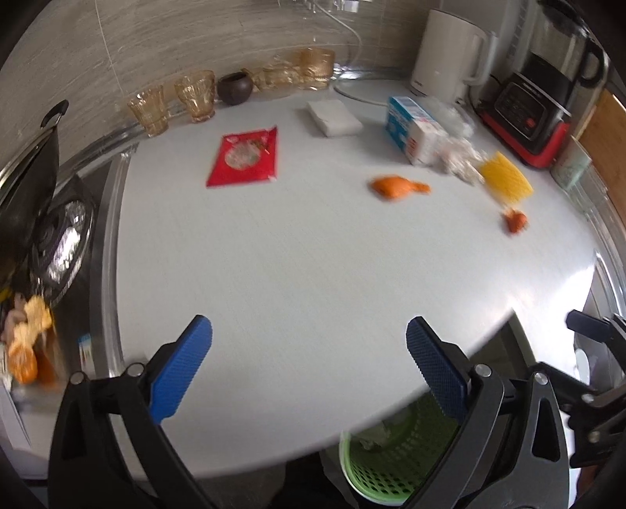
The camera sees the surface at x=495, y=141 at a depth of 15 inches.
In this image, the depth of the surface at x=237, y=261 is roughly 9 inches.
A straight line from the surface at x=198, y=177 to the surface at x=237, y=261 would be 6 inches long.
In the comparison between the surface at x=257, y=114 and the surface at x=198, y=177, the closer to the camera is the surface at x=198, y=177.
The surface at x=173, y=194 appears at a camera distance of 11 inches.
In the comparison between the surface at x=376, y=376 and the surface at x=123, y=268, the closer to the camera is the surface at x=376, y=376.
